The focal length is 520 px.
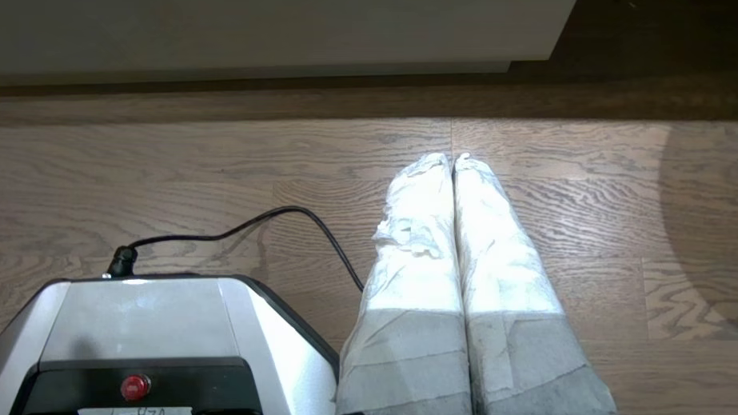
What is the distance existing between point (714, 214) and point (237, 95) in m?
0.828

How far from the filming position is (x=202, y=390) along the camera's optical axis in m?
0.581

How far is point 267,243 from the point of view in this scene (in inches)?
34.14

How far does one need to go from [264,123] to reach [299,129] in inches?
2.53

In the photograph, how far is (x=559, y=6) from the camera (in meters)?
0.638

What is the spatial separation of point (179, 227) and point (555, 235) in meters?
0.623

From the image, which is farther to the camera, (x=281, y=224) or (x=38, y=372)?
(x=281, y=224)

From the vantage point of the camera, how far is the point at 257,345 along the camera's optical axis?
22.80 inches

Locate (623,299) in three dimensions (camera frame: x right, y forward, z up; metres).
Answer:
(0.397, 0.778, -0.144)

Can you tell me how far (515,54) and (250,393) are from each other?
59.3 centimetres

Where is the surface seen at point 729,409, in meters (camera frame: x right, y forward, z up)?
(0.541, 0.732, -0.303)

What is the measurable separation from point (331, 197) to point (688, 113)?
0.618m

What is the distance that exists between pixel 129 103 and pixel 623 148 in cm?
86.7

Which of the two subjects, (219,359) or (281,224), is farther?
(281,224)

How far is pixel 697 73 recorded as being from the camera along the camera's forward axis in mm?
839

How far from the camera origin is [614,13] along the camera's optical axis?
0.880 metres

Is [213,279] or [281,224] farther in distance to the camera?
[281,224]

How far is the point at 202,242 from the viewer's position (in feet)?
2.887

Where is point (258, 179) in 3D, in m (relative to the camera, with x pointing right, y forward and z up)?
(-0.188, 0.892, 0.048)

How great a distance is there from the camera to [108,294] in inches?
23.98

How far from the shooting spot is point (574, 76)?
86.5 centimetres
